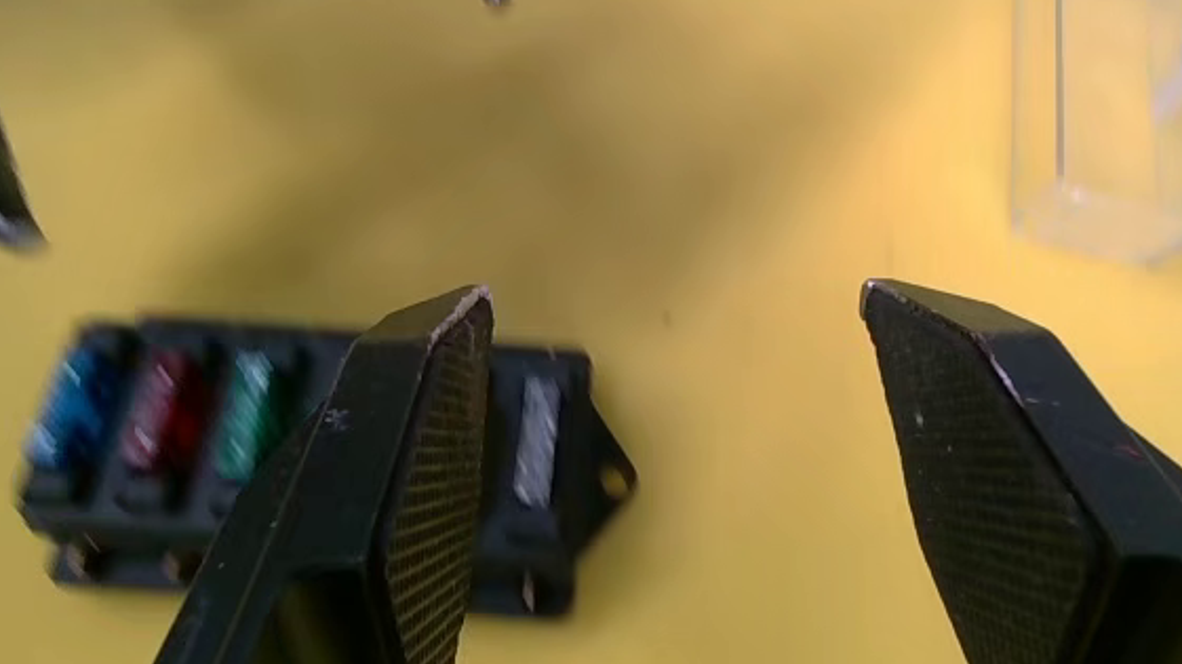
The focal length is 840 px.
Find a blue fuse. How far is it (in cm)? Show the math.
Location: (66, 437)
Endpoints: (52, 470), (100, 355)
Apparent size = √((100 - 52)² + (470 - 355)²) = 125 px
Actual size ≈ 2.0 cm
Distance = focal length × actual size / apparent size = 840 × 2.0 / 125 = 13.4 cm
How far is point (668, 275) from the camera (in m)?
0.185
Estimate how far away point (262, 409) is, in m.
0.141
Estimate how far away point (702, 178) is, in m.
0.199
